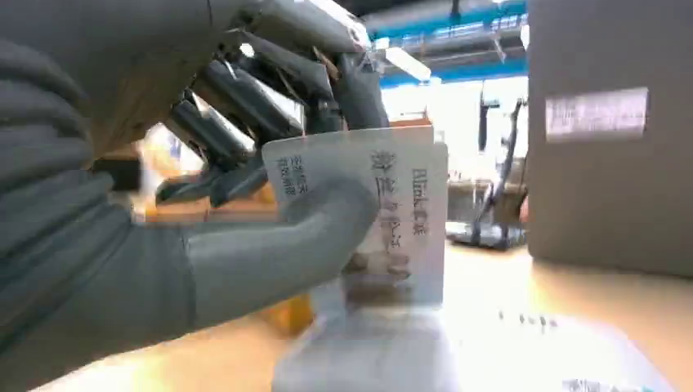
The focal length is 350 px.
> please estimate depth for the point at <534, 51>
(Unit: centimeters)
27.3 cm
